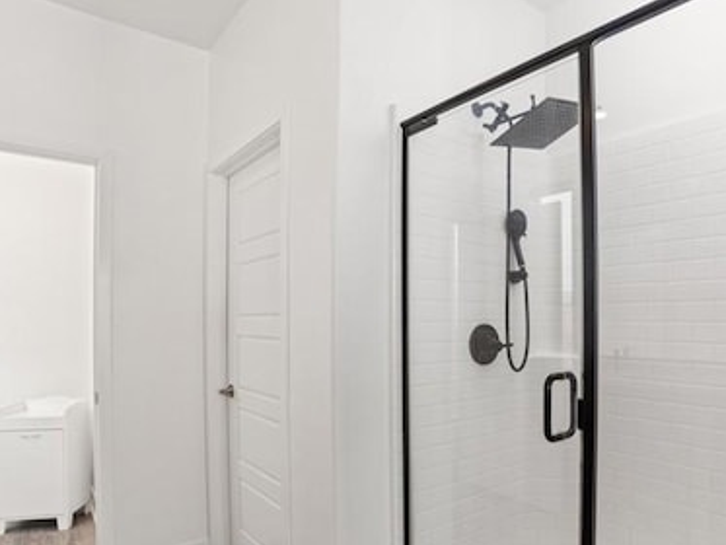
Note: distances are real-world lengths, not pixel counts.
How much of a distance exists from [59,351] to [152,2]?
2467 millimetres

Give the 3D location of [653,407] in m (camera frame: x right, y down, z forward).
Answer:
(1.08, 0.50, 1.74)

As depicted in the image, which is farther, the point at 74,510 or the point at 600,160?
the point at 74,510

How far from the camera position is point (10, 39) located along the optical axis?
8.53 feet

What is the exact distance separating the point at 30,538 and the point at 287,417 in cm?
226

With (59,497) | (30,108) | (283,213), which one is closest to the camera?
(283,213)

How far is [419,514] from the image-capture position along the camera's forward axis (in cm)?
176

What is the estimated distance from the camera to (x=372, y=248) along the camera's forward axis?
5.96ft

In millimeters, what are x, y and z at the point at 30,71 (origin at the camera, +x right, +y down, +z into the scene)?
(-1437, -869, 2626)

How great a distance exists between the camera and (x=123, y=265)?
8.83 ft

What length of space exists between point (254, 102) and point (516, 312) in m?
1.51

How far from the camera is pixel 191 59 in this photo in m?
2.97

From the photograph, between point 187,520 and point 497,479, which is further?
point 187,520

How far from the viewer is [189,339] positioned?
282 cm

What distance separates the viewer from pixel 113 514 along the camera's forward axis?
2.53 m

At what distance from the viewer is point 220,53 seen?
112 inches

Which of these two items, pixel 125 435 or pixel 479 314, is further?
pixel 125 435

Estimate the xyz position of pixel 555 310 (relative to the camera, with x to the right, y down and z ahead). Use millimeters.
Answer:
(594, 118, 1502)

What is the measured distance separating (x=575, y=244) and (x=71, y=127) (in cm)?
236

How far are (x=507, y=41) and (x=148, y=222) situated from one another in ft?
6.25

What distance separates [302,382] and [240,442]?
3.43ft

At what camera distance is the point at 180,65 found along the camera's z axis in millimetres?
2939

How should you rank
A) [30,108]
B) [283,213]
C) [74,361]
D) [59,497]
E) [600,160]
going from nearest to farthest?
[600,160] → [283,213] → [30,108] → [59,497] → [74,361]
